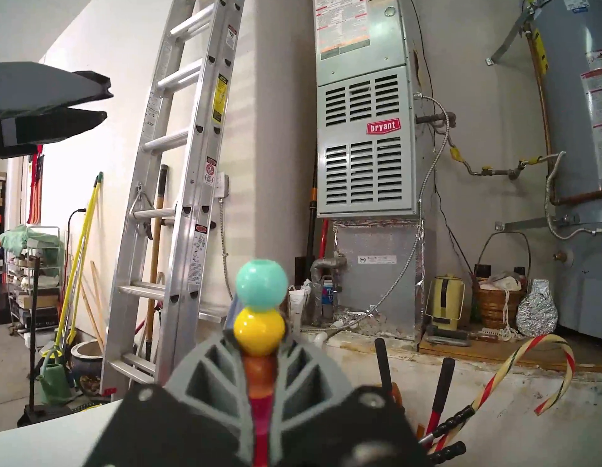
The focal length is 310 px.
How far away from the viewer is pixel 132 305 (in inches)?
46.41

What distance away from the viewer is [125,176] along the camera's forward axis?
5.848 ft

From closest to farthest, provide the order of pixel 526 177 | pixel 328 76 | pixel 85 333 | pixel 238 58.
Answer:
pixel 328 76 → pixel 238 58 → pixel 526 177 → pixel 85 333

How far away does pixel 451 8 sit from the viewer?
1645mm

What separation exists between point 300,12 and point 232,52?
2.618ft

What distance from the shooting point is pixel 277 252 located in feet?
4.80

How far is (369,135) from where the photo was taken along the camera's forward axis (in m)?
1.10

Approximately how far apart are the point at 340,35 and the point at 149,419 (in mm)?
1383

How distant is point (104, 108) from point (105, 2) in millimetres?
1057

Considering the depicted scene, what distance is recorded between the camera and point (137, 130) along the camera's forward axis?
1731 millimetres

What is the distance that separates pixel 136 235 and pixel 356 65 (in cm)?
109.4

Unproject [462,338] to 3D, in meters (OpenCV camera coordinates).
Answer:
(0.556, 0.348, 1.020)

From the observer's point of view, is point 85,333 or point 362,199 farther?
point 85,333

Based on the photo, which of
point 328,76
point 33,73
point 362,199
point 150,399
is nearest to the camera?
point 150,399

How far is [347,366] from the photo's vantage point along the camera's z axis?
108.1 centimetres

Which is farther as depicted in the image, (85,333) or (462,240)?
(85,333)

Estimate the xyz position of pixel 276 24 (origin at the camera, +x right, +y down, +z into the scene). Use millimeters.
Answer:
(-107, -1061, 1474)

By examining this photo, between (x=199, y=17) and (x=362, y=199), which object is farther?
(x=199, y=17)

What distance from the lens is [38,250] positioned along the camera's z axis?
206.4 centimetres

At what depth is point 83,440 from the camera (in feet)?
0.69

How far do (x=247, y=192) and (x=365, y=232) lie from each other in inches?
20.65

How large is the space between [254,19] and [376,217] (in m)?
1.05

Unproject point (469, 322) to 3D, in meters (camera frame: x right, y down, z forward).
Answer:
(0.704, 0.360, 1.246)
